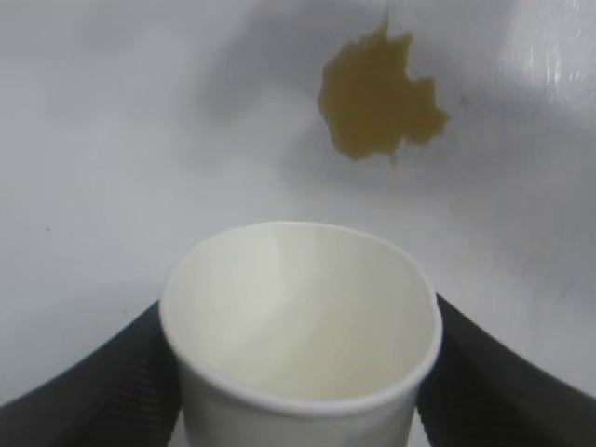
Work out whether point 134,429 or point 284,307 is the more distant one.

point 284,307

Which is farther out, point 33,71 or point 141,394?

point 33,71

Give the depth of point 24,261 relative to the camera.

0.235m

I want to know how far point 484,385 is from the camera.

0.079m

Say the depth of point 87,109.

0.237m

How far is it from point 33,71 over to point 141,394?

0.213m

Give an estimate of the distance between point 484,385 and point 284,307.

0.062m

